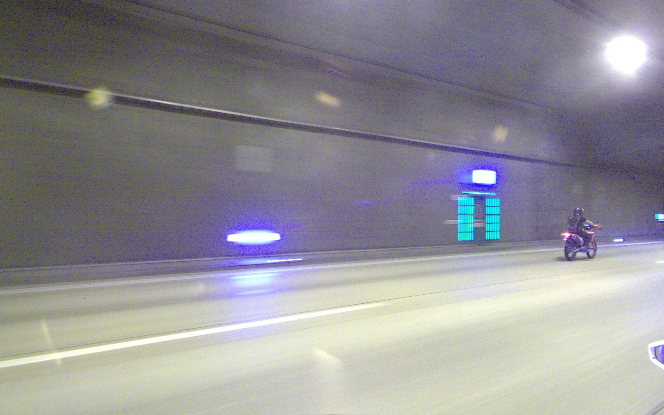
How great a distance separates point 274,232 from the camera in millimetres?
10150

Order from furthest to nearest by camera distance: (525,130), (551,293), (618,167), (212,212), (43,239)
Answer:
(618,167) → (525,130) → (212,212) → (43,239) → (551,293)

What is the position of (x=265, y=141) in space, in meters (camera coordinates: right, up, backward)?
(-2.01, 1.93, -9.99)

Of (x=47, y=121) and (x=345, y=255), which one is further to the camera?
(x=345, y=255)

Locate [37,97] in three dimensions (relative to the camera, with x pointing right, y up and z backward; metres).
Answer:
(-6.44, 2.35, -7.38)

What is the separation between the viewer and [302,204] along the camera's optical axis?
1058 centimetres

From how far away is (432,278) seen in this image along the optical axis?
737 centimetres

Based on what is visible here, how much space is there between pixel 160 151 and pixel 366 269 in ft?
19.3

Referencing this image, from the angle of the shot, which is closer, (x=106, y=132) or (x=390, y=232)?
(x=106, y=132)

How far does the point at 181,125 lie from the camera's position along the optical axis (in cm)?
880

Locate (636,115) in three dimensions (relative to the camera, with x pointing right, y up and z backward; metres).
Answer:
(16.02, 4.81, -18.03)

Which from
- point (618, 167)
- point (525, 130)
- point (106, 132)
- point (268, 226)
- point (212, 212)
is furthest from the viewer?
point (618, 167)

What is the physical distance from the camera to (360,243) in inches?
459

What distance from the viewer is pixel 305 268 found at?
8.38 metres

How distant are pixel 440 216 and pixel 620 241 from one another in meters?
11.3

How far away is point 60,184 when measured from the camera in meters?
7.57

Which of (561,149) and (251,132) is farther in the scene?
(561,149)

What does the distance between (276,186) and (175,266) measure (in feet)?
11.7

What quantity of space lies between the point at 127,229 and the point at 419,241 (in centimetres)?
967

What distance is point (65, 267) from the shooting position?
24.1 feet

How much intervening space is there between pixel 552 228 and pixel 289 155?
8471mm

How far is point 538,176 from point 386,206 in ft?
33.1

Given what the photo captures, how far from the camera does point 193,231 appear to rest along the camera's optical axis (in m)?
8.94
